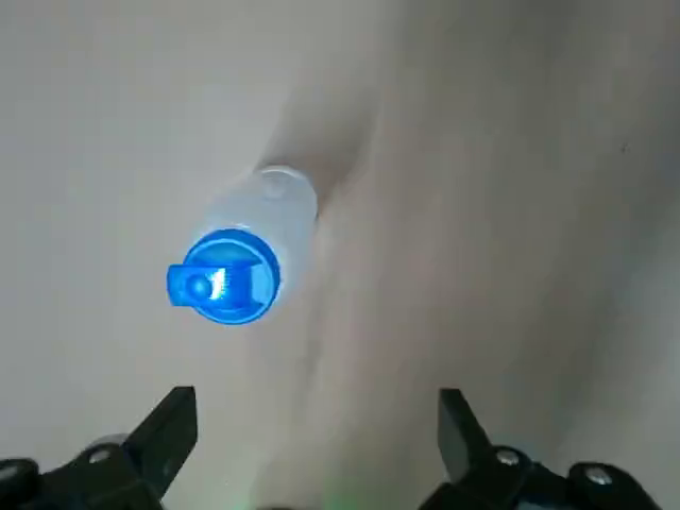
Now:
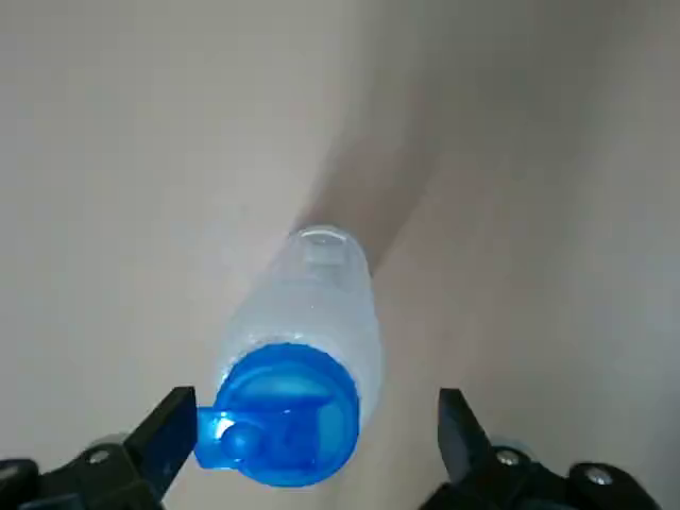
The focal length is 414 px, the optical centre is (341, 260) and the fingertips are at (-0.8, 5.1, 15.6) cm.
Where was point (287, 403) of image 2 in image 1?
[231, 263]
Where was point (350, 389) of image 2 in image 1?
[271, 258]
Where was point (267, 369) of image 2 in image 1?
[219, 241]
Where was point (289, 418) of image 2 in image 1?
[231, 272]
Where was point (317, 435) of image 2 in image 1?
[249, 285]
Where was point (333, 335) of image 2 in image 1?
[266, 228]
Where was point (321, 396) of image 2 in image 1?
[252, 260]
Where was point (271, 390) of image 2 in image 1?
[221, 255]
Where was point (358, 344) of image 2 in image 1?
[286, 238]
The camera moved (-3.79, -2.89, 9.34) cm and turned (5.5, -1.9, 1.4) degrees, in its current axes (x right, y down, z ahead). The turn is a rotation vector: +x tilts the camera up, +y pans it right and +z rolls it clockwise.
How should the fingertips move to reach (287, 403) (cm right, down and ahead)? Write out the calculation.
Match in image 1: (231, 263)
Lens distortion: small
Corrected for the turn = (231, 263) rotated by (-5.5, 1.9, -1.4) degrees = (246, 305)
Parallax in y = 305 - 403 = -98 px
Pixels from centre = 305 - 260 = 45 px
Depth = (focal length * move down - pixels from centre * move ahead) / parallax = (414 * (-2.89) - 45 * 9.34) / (-98) = (-1196.46 - 420.3) / (-98) = -1616.76 / (-98) = 16.5 cm
Right of the camera = (x - centre x) * depth / focal length = (287 - 341) * 16.5 / 414 = -2.2 cm
Down from the camera = (y - centre y) * depth / focal length = (403 - 260) * 16.5 / 414 = 5.7 cm
Offset = (right, down, depth) - fingertips = (-2.2, 5.7, 16.5) - (-0.8, 5.1, 15.6) = (-1.4, 0.6, 0.9) cm
Would the fingertips close on that exact spot? maybe
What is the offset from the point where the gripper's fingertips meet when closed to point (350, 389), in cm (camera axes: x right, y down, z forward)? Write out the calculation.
Match in image 1: (271, 258)
Lens distortion: small
Corrected for the turn = (271, 258) rotated by (-5.5, 1.9, -1.4) degrees = (285, 299)
Parallax in y = 299 - 389 = -90 px
Pixels from centre = 299 - 260 = 39 px
Depth = (focal length * move down - pixels from centre * move ahead) / parallax = (414 * (-2.89) - 39 * 9.34) / (-90) = (-1196.46 - 364.26) / (-90) = -1560.72 / (-90) = 17.3 cm
Right of the camera = (x - centre x) * depth / focal length = (350 - 341) * 17.3 / 414 = 0.4 cm
Down from the camera = (y - centre y) * depth / focal length = (389 - 260) * 17.3 / 414 = 5.4 cm
Offset = (right, down, depth) - fingertips = (0.4, 5.4, 17.3) - (-0.8, 5.1, 15.6) = (1.2, 0.3, 1.7) cm
Would the fingertips close on that exact spot? no
